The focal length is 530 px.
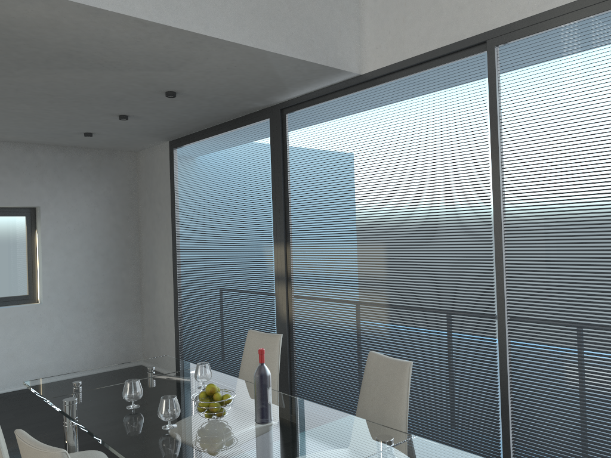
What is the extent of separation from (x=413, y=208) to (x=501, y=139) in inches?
28.4

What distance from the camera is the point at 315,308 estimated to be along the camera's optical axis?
4.19 metres

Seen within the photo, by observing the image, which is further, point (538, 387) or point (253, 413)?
point (538, 387)

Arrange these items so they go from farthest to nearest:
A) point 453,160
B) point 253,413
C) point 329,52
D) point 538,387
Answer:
point 329,52
point 453,160
point 538,387
point 253,413

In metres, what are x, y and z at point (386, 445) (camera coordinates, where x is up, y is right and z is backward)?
(-0.84, 0.31, -2.06)

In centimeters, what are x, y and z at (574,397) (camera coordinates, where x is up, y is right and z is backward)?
(-86, 137, -270)

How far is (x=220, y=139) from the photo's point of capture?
5239 mm

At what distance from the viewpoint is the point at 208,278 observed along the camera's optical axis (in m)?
5.43

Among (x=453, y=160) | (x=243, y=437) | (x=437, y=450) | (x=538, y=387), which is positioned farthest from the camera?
(x=453, y=160)

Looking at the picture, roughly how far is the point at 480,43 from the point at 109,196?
487 centimetres

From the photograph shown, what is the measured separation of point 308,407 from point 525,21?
2.32 metres

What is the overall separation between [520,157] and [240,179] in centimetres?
276

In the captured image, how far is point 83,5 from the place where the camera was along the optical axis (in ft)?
8.31

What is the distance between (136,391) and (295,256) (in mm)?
2032

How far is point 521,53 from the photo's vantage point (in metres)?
2.88

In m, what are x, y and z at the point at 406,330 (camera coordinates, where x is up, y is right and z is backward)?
(-0.68, 0.67, -3.52)

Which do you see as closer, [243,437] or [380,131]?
[243,437]

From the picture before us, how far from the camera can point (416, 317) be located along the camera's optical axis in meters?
3.47

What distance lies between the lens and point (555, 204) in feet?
9.01

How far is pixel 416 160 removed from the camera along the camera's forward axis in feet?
11.3

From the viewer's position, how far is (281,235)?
4503mm

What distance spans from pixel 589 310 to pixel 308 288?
2.13 metres

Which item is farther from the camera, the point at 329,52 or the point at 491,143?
the point at 329,52
